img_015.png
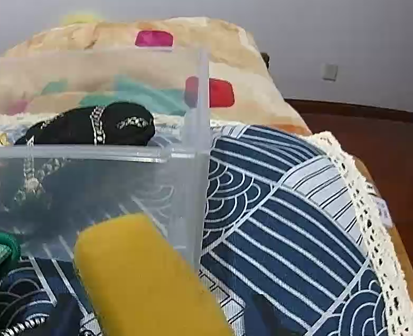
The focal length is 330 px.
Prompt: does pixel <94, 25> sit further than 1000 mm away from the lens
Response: No

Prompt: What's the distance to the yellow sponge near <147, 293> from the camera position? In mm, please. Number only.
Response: 99

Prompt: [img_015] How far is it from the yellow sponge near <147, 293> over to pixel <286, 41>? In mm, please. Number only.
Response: 1632

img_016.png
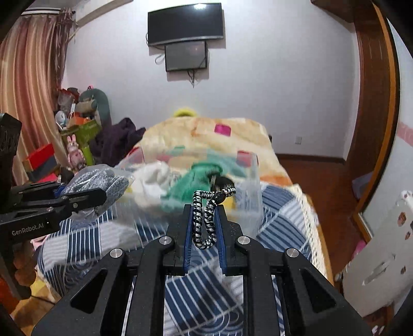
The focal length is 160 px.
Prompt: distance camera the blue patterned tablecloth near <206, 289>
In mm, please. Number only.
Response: 153

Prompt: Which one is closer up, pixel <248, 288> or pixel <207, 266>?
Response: pixel <248, 288>

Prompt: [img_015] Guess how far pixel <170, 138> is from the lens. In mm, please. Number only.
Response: 263

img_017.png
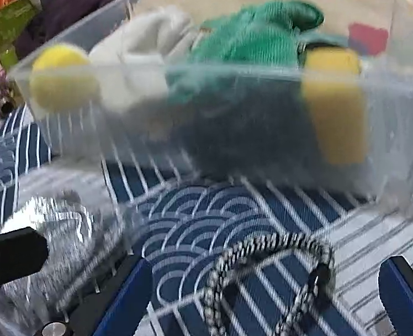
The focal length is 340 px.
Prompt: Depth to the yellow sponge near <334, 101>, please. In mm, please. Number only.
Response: 131

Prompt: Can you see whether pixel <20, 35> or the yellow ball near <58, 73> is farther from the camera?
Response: pixel <20, 35>

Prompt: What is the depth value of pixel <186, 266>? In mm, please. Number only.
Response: 155

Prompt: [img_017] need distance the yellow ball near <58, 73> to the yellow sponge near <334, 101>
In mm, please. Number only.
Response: 145

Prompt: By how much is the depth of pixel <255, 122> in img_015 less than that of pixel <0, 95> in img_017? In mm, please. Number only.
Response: 459

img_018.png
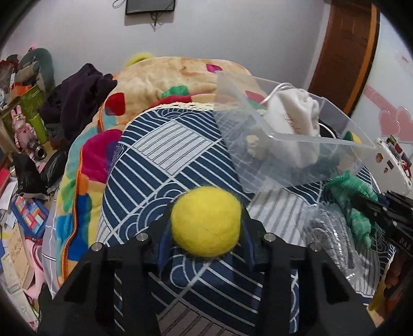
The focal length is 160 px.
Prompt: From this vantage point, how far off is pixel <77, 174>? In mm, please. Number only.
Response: 267

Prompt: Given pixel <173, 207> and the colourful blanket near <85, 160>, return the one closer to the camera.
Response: pixel <173, 207>

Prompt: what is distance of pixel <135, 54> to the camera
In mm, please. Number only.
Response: 983

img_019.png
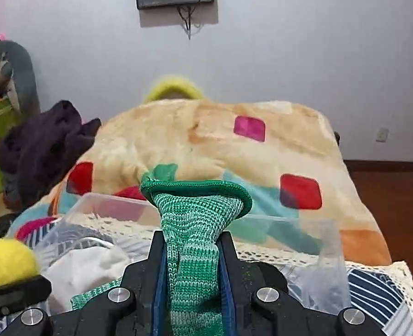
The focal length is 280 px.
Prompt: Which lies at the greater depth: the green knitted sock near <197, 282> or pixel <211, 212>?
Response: pixel <211, 212>

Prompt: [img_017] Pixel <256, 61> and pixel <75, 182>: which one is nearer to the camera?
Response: pixel <256, 61>

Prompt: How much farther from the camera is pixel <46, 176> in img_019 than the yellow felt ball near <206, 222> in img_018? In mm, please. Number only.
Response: 581

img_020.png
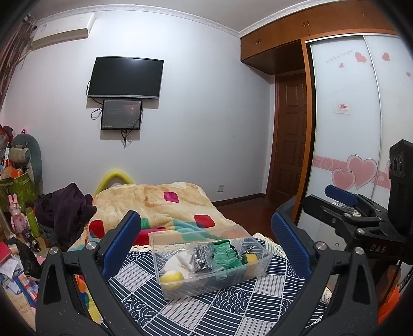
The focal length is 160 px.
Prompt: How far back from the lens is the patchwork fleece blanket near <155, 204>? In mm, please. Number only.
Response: 755

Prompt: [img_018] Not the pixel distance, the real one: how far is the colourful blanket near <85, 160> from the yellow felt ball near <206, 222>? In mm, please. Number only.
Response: 367

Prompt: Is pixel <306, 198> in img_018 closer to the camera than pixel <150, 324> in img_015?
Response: No

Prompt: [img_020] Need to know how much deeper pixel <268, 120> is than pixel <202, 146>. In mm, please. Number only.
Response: 451

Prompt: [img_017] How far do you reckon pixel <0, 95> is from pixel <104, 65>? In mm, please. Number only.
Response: 1000

